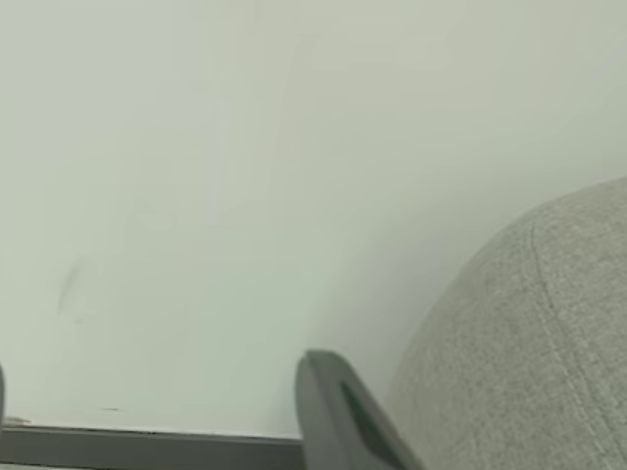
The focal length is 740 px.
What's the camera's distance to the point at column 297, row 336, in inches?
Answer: 20 inches
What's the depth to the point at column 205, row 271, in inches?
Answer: 19 inches
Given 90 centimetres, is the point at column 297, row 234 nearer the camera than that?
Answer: yes
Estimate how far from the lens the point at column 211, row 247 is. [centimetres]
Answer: 47 centimetres
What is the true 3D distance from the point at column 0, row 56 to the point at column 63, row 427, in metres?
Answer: 0.30 metres
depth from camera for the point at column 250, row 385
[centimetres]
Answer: 54 centimetres
